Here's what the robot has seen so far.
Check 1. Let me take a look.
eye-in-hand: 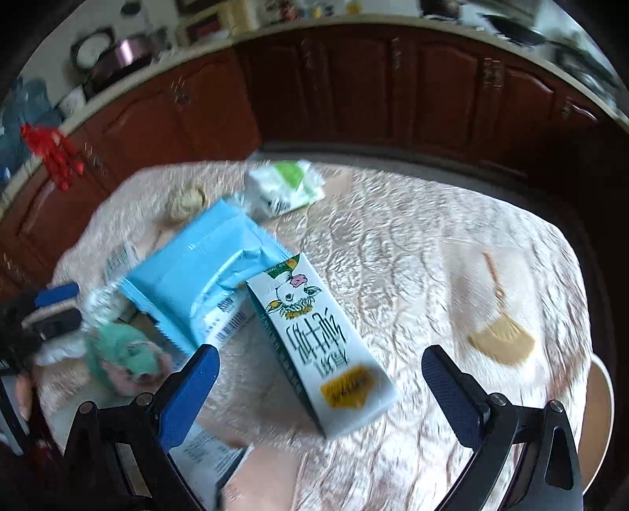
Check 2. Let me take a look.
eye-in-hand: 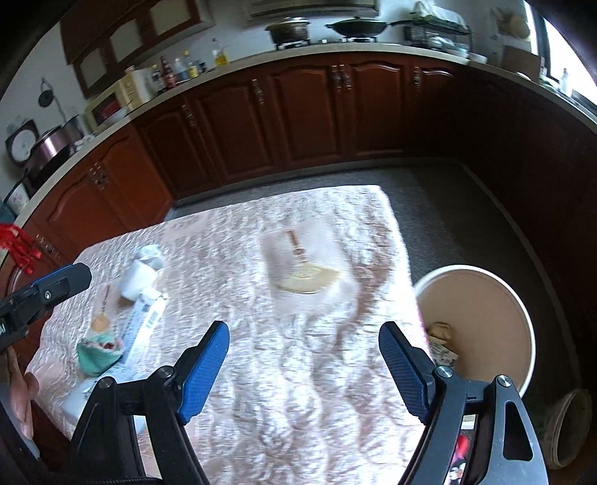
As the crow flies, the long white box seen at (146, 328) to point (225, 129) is 119.6 cm.
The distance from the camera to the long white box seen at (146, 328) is 25.4 cm.
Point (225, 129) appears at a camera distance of 107.9 cm.
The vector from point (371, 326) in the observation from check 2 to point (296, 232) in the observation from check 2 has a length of 16.8 cm.
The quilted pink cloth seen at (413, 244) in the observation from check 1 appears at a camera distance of 20.7 cm.
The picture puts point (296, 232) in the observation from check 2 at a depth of 32.0 cm.
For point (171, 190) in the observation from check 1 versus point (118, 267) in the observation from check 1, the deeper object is point (171, 190) in the observation from check 1.
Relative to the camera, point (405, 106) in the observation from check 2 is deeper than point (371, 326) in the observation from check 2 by 76.1 cm.
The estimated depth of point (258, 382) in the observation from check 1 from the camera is 16.5 cm.
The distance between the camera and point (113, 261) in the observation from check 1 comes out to 23.2 cm.
